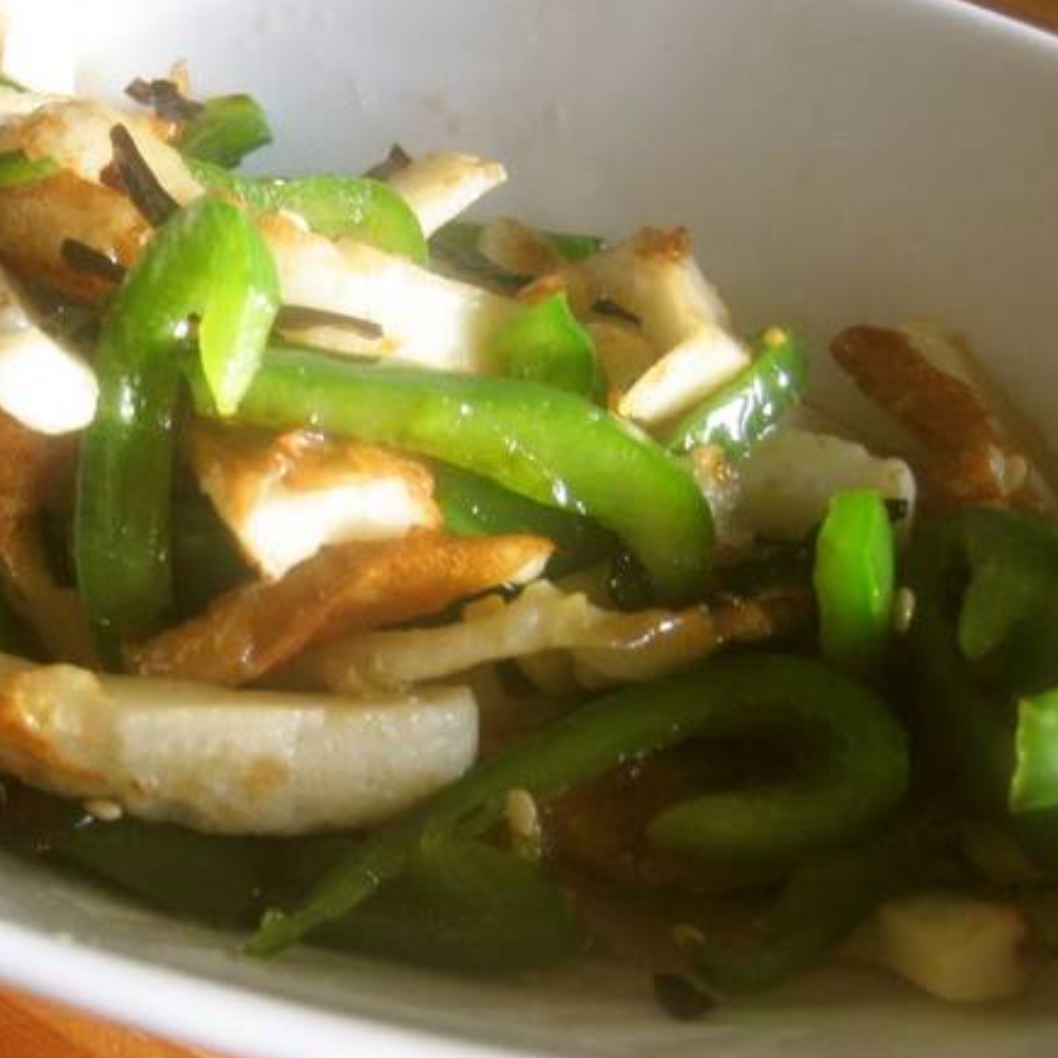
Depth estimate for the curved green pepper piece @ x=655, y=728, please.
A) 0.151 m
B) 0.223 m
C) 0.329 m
B
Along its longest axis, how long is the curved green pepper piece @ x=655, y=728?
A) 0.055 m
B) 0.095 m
A
